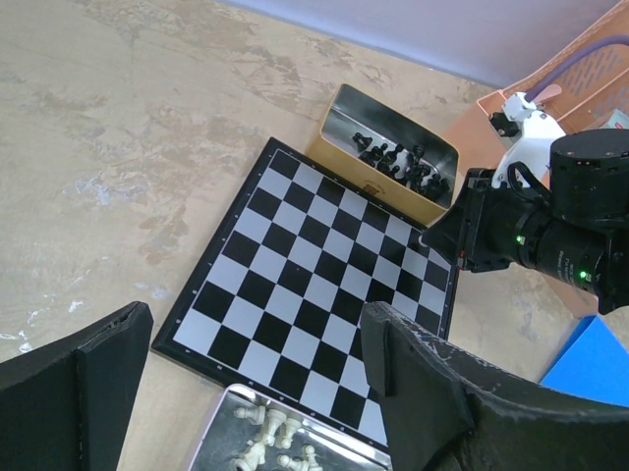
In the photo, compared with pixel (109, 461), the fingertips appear higher.
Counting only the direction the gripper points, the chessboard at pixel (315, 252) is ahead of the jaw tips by 0.218 m.
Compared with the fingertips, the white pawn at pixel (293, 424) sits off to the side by 0.017 m to the right.
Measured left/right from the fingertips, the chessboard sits 0.043 m to the right.
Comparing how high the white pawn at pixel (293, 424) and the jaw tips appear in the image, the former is lower.
